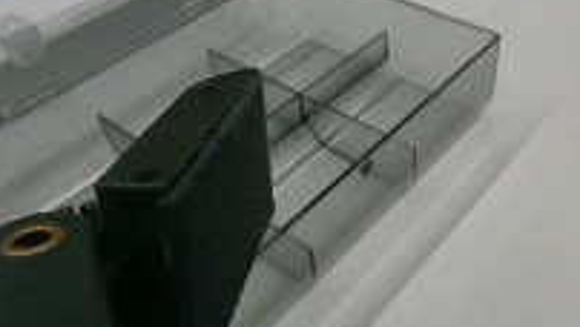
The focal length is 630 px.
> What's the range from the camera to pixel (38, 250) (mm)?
It's 77 millimeters away.
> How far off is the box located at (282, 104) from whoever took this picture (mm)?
The camera is 283 millimeters from the box located at (282, 104).
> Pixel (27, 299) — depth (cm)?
Approximately 6.9 centimeters.
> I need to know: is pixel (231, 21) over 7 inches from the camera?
Yes
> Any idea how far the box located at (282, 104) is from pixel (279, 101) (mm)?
roughly 6 millimeters
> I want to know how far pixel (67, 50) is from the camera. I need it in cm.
It's roughly 35.9 centimeters from the lens.
